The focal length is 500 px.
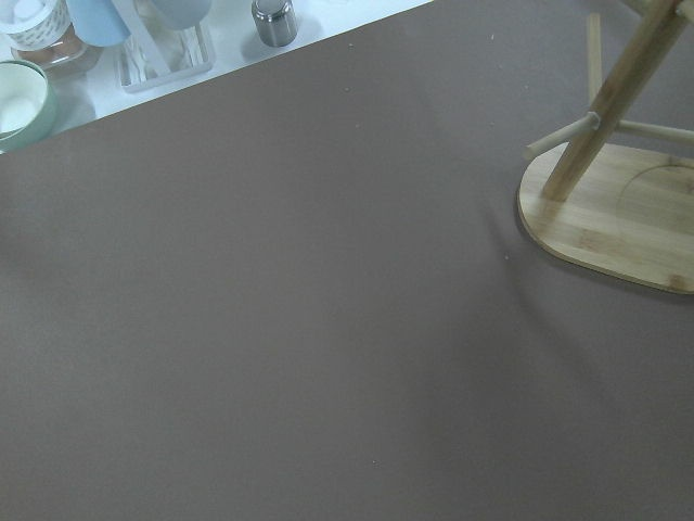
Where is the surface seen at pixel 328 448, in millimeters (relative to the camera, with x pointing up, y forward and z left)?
(-161, 437, 17)

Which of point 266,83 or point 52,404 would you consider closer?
point 52,404

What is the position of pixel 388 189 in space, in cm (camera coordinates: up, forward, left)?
(7.6, 51.7, -4.2)

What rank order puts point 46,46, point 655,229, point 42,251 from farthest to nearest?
point 46,46, point 42,251, point 655,229

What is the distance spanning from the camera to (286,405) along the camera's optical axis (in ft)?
1.49

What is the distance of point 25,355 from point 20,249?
0.12 meters

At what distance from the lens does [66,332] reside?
49.6 cm

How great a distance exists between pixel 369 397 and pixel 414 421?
0.145 feet

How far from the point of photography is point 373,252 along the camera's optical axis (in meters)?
0.50

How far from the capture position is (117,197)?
543mm

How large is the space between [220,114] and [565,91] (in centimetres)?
37.7

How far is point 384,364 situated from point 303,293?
0.10 m

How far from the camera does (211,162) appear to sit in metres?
0.55

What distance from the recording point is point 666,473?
0.41 metres

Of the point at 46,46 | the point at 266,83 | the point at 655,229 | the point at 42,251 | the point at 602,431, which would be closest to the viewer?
the point at 602,431

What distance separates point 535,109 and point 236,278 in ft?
1.17

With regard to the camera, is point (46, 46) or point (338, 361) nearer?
point (338, 361)

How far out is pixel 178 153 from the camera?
0.56m

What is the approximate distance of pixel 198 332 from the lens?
48.3cm

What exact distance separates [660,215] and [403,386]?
0.29 meters

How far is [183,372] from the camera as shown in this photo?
0.47 meters

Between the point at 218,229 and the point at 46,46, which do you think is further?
the point at 46,46

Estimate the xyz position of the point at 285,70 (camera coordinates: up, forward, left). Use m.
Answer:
(0.223, 0.581, 0.071)
